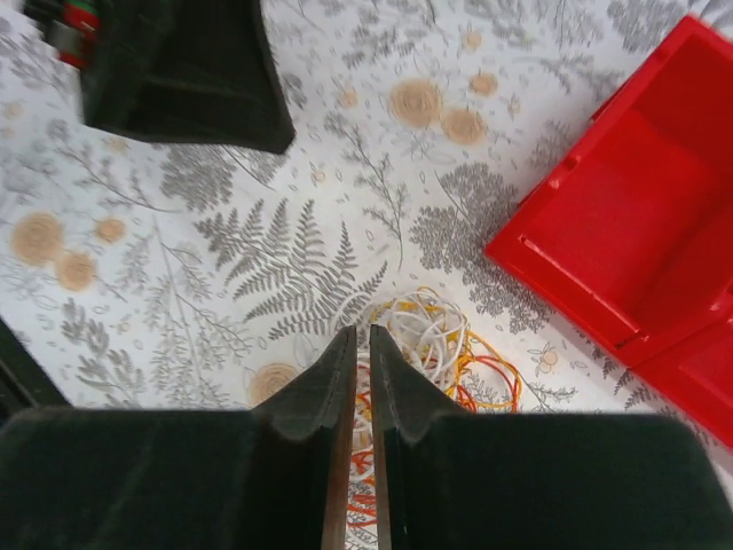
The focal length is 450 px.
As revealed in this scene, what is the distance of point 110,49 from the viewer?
0.131 m

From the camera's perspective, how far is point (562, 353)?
316 millimetres

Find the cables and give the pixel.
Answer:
[441, 344]

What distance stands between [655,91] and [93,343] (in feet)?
1.428

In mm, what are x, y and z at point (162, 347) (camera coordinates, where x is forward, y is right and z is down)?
(320, -146, 48)

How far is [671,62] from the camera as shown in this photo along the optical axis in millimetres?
284

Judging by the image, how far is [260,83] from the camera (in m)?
0.168

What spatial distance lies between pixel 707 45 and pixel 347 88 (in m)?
0.232

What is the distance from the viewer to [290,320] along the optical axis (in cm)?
32.2

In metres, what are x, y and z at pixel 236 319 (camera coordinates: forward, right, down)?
(0.322, -0.093, 0.028)

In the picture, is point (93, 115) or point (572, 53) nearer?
point (93, 115)

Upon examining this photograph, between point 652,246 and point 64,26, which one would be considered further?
point 652,246

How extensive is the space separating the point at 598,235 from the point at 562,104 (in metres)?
0.105

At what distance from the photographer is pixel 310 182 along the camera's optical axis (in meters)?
0.336

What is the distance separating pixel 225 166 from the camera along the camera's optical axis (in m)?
0.339

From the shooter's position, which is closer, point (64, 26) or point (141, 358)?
point (64, 26)

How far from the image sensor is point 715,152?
1.032 feet

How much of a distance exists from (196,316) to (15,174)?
18.2 centimetres
